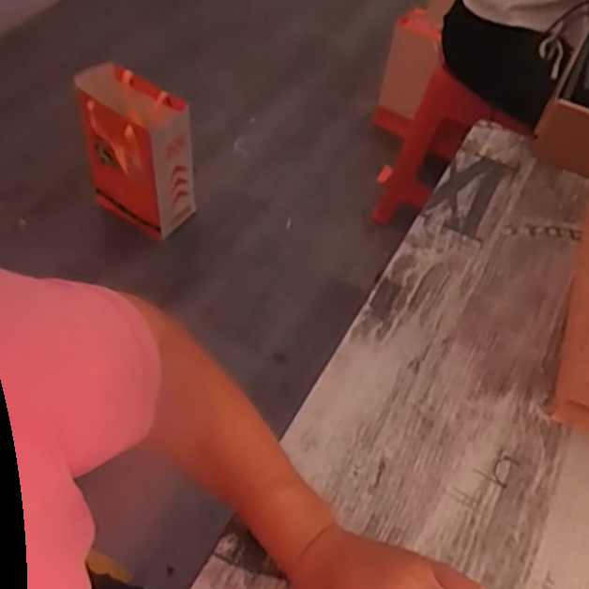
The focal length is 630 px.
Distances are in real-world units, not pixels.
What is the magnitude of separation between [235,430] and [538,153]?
0.599 m

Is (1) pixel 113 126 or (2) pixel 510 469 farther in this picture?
(1) pixel 113 126

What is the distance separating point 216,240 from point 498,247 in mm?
1014

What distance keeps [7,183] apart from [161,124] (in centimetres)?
40.7

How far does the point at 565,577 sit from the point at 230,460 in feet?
0.966

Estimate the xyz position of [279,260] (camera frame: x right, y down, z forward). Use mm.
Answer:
(-40, -88, 1617)

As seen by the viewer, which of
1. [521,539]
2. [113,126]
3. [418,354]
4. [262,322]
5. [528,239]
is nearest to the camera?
[521,539]

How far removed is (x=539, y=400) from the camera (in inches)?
23.83

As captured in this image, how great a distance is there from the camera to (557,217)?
765mm

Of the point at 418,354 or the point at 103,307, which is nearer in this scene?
the point at 103,307

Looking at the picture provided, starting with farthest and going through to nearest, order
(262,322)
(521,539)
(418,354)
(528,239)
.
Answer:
(262,322), (528,239), (418,354), (521,539)

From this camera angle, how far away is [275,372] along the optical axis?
1490 millimetres

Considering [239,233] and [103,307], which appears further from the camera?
[239,233]

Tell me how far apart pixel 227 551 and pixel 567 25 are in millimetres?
1253

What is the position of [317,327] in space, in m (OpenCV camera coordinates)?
(0.057, 0.083, 1.564)

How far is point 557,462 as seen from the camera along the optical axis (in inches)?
22.62

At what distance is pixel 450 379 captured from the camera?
0.615 m

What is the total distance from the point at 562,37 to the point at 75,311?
1.283m

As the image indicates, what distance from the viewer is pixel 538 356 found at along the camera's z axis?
634 mm

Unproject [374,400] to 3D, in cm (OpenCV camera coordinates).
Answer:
(7.6, 10.0, 59.4)

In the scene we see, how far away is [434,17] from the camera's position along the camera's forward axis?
2214 mm

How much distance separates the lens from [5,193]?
151.7cm

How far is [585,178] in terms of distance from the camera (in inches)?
32.48
